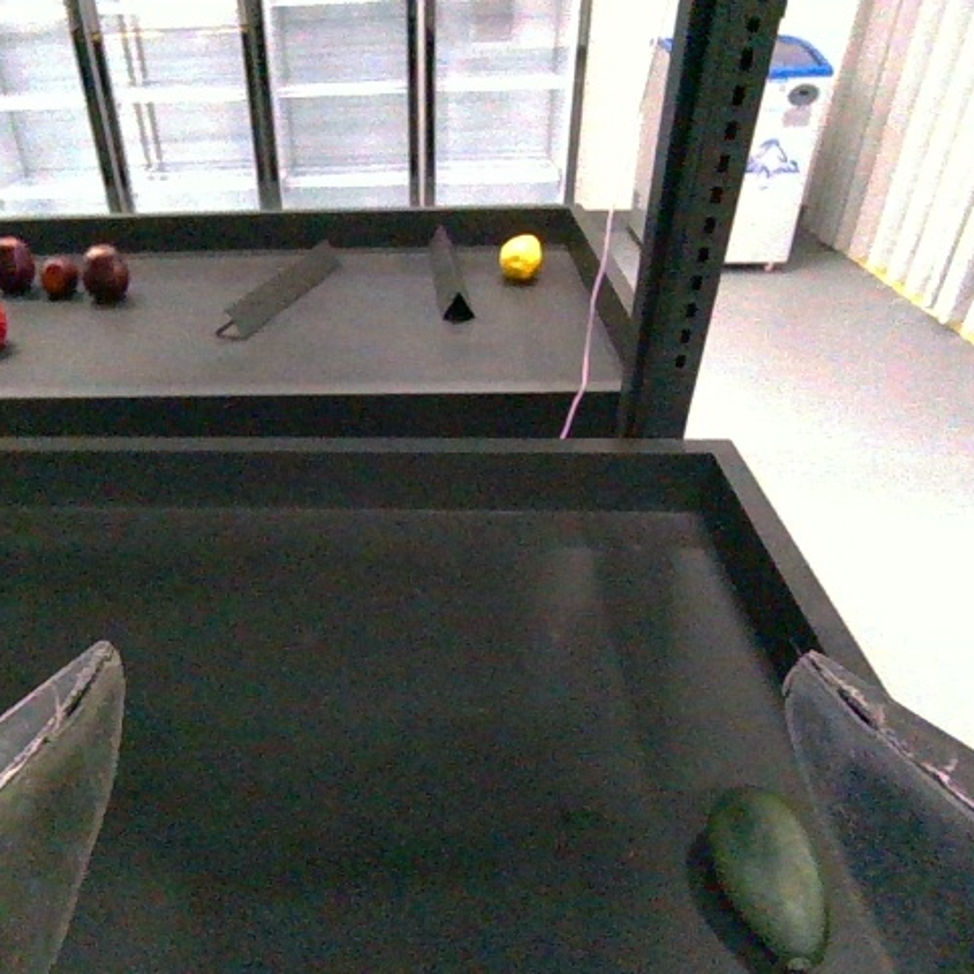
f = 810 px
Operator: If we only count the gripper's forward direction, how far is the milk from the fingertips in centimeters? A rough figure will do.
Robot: The camera can't see the milk from here.
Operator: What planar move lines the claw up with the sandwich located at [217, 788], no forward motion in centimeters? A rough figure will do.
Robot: I don't see any sandwich in this image.
